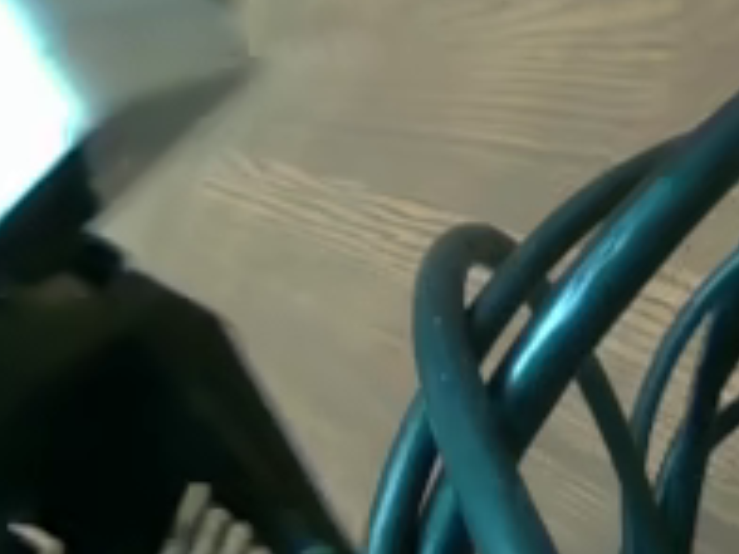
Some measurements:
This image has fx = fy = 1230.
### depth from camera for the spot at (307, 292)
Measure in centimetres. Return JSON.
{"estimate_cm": 68.1}

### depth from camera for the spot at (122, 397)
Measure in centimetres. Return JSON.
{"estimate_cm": 19.5}

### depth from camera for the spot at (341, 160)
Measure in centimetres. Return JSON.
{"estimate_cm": 72.9}

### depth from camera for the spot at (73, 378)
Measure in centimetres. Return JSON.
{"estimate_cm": 18.5}

